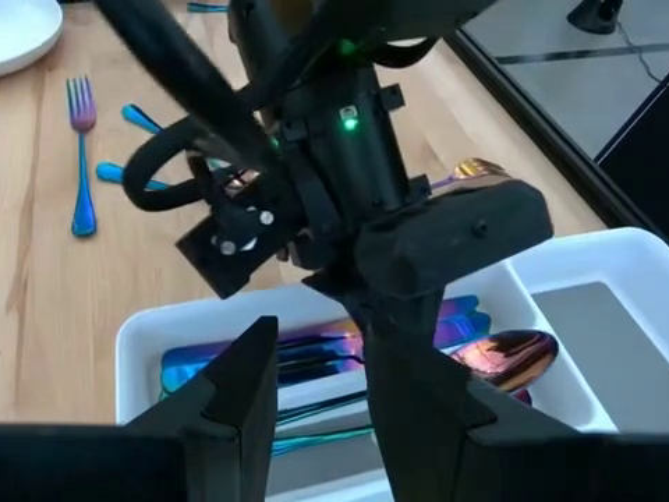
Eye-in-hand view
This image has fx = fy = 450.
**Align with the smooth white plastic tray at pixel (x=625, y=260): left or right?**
Right

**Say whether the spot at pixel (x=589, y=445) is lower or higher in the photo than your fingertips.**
Lower

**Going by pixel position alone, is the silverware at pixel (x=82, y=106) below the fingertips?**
No

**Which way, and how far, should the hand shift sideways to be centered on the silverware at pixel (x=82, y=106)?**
Left 21.3 centimetres

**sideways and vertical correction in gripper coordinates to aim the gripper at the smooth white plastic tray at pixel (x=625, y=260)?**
Right 25.3 centimetres / down 7.0 centimetres

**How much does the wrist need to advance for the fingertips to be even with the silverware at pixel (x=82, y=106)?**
38.9 centimetres

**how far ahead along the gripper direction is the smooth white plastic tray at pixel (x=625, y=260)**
22.3 centimetres

